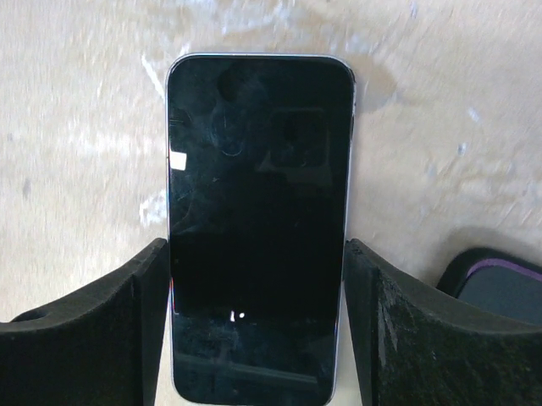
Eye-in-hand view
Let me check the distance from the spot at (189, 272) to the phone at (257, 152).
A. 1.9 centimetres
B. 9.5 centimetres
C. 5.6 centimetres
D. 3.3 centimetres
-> C
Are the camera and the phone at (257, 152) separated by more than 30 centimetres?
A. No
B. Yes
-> A
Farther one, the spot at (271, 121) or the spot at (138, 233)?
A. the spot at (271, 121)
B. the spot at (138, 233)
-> B
